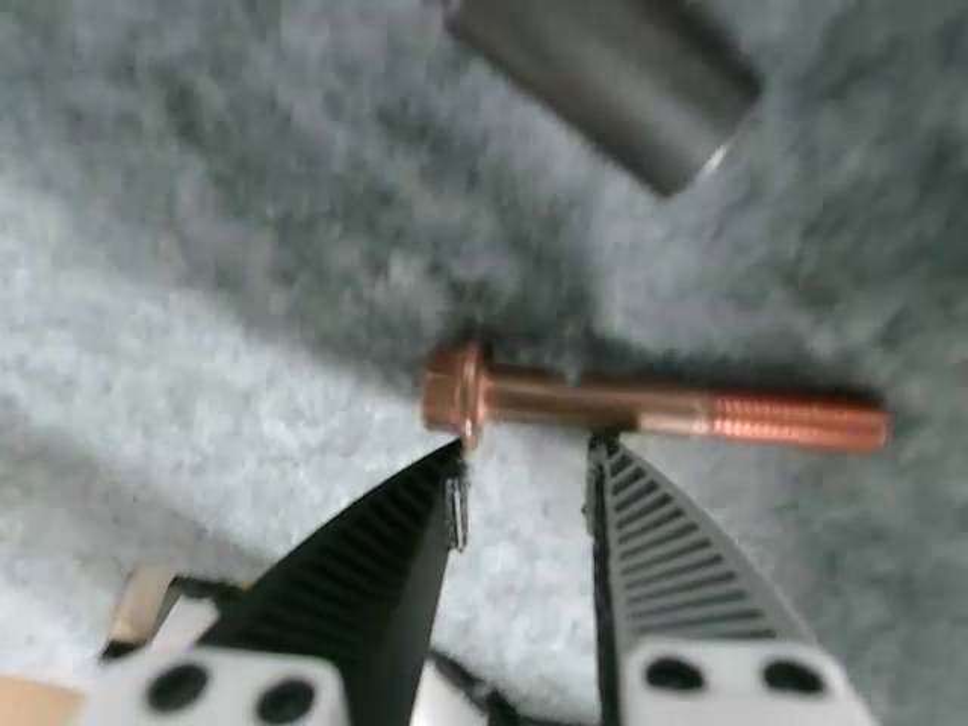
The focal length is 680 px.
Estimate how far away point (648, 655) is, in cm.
7.4
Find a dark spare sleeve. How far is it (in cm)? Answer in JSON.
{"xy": [605, 68], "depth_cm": 7.8}
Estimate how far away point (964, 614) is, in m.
0.136
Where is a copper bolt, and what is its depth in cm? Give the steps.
Position in the image: (636, 410)
Endpoints: (422, 390), (866, 401)
Span in pixels = √((866 - 422)² + (401 - 390)²) = 444 px
Physical span ≈ 7.4 cm
Depth = focal length · physical span / span in pixels = 680 · 7.4 / 444 = 11.3 cm
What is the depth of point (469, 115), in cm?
9.8
